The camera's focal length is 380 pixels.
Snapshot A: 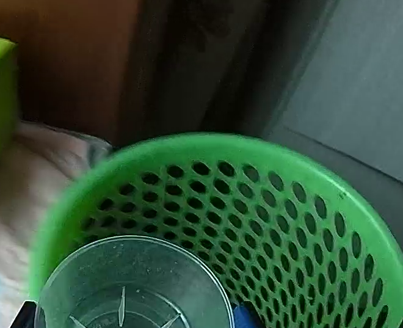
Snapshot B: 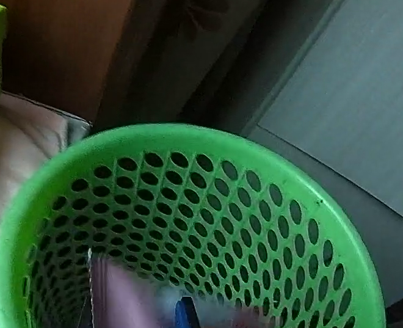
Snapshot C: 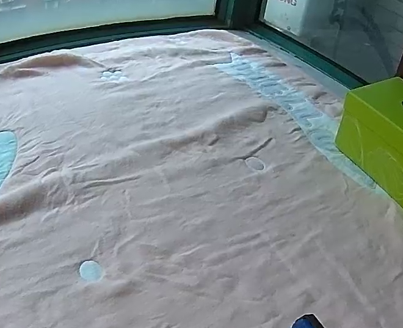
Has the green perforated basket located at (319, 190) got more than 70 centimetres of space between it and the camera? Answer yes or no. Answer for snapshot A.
no
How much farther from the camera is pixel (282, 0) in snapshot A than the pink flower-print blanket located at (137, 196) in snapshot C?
24.0 centimetres
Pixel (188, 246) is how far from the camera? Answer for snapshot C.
32.7 centimetres
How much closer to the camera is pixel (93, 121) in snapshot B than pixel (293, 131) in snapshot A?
26.4 centimetres
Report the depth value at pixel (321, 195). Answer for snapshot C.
41.9 centimetres
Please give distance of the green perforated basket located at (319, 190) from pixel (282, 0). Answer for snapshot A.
42.4 centimetres
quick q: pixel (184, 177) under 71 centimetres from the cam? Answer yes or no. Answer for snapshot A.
yes
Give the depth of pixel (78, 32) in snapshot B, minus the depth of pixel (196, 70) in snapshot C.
-36.9 centimetres
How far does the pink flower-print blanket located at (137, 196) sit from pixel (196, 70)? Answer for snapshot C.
33.4 centimetres
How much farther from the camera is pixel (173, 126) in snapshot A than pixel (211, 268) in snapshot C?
42.0 centimetres
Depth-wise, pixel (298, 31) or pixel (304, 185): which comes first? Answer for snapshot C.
pixel (304, 185)
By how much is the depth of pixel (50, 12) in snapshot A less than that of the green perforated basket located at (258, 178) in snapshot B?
8.0 centimetres
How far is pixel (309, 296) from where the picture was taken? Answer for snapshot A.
34.8 centimetres
